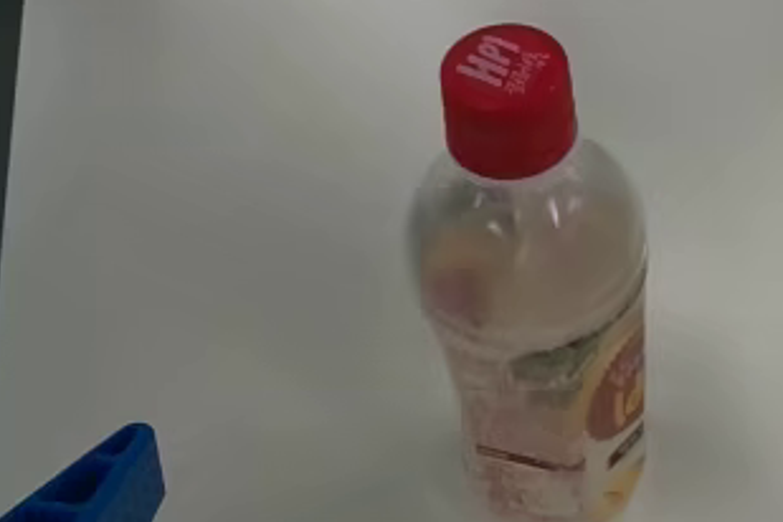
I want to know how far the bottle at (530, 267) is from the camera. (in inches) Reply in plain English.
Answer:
From where the picture was taken, the bottle at (530, 267) is about 9.7 in away.
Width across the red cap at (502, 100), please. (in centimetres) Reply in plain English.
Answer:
For the red cap at (502, 100), the width is 2.9 cm.
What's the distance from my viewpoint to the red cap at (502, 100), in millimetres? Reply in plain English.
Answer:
The range from the camera to the red cap at (502, 100) is 220 mm.
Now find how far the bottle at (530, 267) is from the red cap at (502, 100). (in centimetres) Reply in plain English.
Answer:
Measured in 3D, the distance from the red cap at (502, 100) to the bottle at (530, 267) is 4.9 cm.
